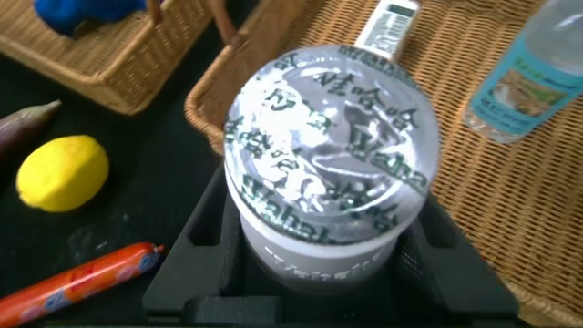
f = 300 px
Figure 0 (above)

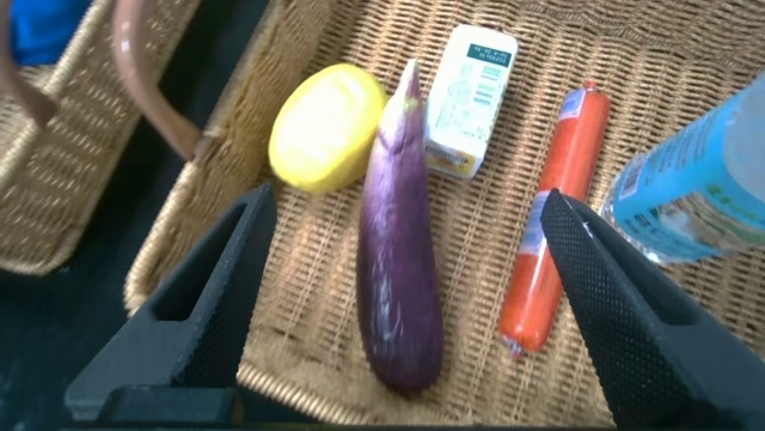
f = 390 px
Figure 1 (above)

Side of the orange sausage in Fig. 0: left.
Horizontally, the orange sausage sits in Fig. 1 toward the right.
